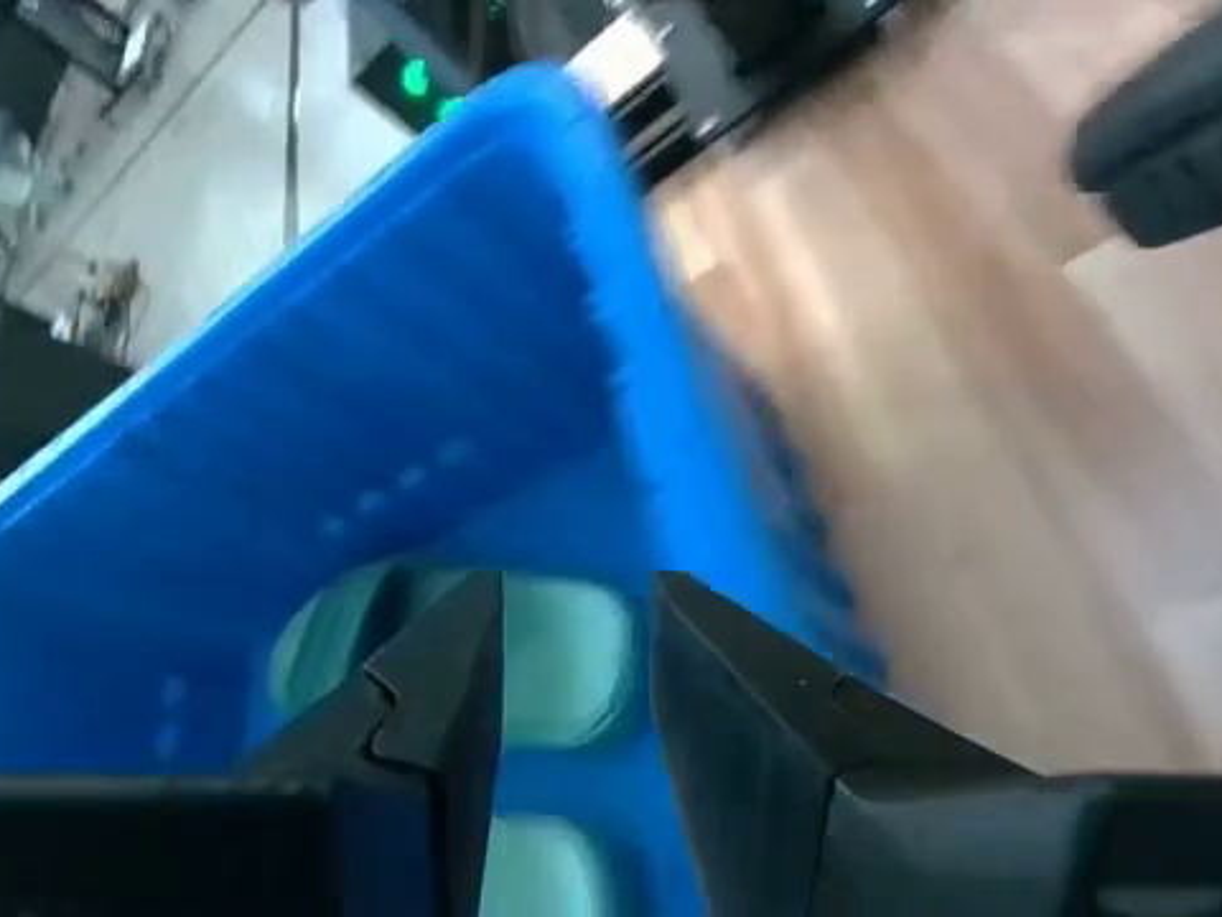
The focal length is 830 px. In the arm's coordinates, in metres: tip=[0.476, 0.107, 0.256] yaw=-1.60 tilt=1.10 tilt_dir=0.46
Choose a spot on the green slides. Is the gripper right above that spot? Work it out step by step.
Green slides: pixel (558, 625)
Spot straight below the gripper: (1080, 826)
Error right in the picture: about -0.182 m
Error up in the picture: about 0.105 m
Picture right, in the arm's axes = (cos(yaw), sin(yaw)) = (cos(-1.60), sin(-1.60)) = (-0.029, -1.000)
Picture up, in the arm's axes = (-sin(yaw), cos(yaw)) = (1.000, -0.029)
Move = error right * picture right + error up * picture up = -0.182 * (-0.029, -1.000) + 0.105 * (1.000, -0.029) = (0.110, 0.179) m
Goal = tip + move = (0.476, 0.107) + (0.110, 0.179) = (0.586, 0.286) m
Length of the move = sqrt(0.110^2 + 0.179^2) = 0.210 m
Lined up (within 0.02 m)? 0.210 >= 0.02, so no
